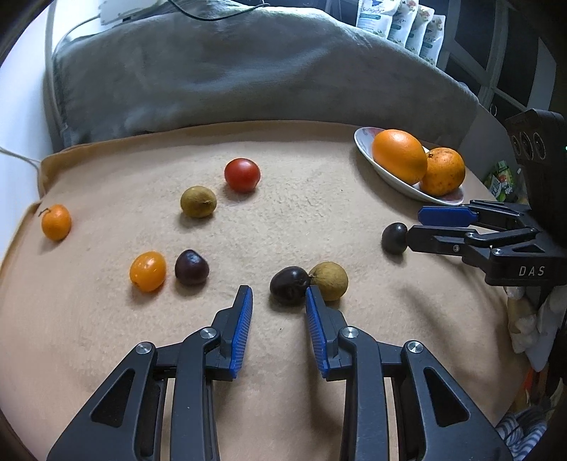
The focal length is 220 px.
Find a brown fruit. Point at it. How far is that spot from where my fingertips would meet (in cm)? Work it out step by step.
Where the fingertips would meet: pixel (278, 292), depth ≈ 13.1 cm
Brown fruit: pixel (328, 281), depth ≈ 12.4 cm
Ahead = object depth − fingertip depth = 12.4 − 13.1 = -0.7 cm
Right of the fingertips ≈ 2.9 cm
Down from the fingertips ≈ -0.8 cm
Total distance = √(ahead² + right² + down²) = √((-0.7)² + 2.9² + (-0.8)²) = 3.1 cm
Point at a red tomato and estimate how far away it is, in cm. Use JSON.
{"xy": [241, 174], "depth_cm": 18.3}
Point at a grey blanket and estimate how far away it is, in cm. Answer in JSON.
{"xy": [247, 70], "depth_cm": 20.6}
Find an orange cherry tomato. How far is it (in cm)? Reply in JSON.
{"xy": [148, 270], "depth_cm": 11.8}
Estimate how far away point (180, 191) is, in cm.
18.9
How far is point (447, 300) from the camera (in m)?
0.140
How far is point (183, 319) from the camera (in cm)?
11.6
